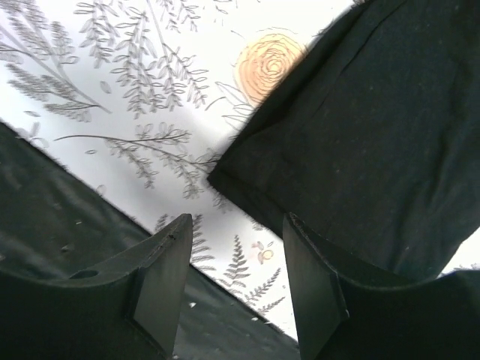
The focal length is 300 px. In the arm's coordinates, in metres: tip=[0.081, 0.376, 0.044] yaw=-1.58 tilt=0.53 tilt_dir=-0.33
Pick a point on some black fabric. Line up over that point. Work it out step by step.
Black fabric: pixel (362, 145)
Spot straight below the gripper: (229, 199)
Offset right in the picture ≈ 0.077 m
Offset up in the picture ≈ 0.031 m
Picture right, in the arm's axes = (cos(yaw), sin(yaw)) = (cos(-1.58), sin(-1.58)) = (-0.009, -1.000)
Picture up, in the arm's axes = (-sin(yaw), cos(yaw)) = (1.000, -0.009)
Move = offset right × picture right + offset up × picture up = 0.077 × (-0.009, -1.000) + 0.031 × (1.000, -0.009) = (0.030, -0.077) m
Target = tip + move = (0.081, 0.376) + (0.030, -0.077) = (0.111, 0.299) m
Distance to move = √(0.030² + (-0.077)²) = 0.083 m
Lined up before the move (within 0.02 m)? 0.083 ≥ 0.02, so no
